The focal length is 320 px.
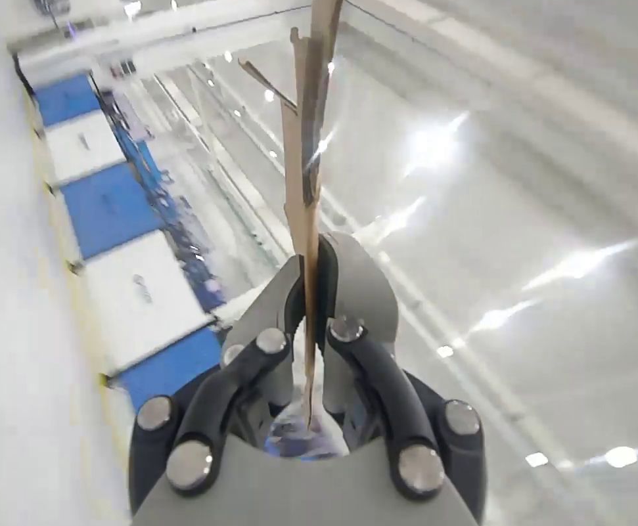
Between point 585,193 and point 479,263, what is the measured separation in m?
1.384

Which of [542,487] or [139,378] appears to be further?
[542,487]

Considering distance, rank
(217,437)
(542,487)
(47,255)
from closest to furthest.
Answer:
(217,437), (47,255), (542,487)

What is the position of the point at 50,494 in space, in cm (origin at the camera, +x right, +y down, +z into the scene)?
(-143.9, 125.8, 152.6)

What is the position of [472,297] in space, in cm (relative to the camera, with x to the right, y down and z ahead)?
(217.3, 46.2, 443.9)

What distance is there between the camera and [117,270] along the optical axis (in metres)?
3.389

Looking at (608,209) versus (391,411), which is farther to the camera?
(608,209)

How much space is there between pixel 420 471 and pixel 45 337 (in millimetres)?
3035

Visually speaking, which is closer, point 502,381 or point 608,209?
point 608,209

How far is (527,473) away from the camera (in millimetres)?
4182

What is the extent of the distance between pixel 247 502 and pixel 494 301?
4.824m

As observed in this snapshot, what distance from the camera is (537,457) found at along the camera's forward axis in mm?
4109

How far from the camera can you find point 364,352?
0.269 feet

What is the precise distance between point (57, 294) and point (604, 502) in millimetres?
6453

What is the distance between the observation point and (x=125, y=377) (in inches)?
115.39

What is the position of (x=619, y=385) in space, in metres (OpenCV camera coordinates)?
(3.270, 1.336, 3.399)

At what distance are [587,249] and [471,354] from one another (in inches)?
81.14

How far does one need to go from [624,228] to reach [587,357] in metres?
1.516

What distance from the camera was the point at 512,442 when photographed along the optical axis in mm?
4184

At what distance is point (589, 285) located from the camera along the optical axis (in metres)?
3.416

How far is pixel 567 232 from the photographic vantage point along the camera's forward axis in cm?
341.6

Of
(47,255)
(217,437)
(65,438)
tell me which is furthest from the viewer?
(47,255)

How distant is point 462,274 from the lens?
4.452 metres
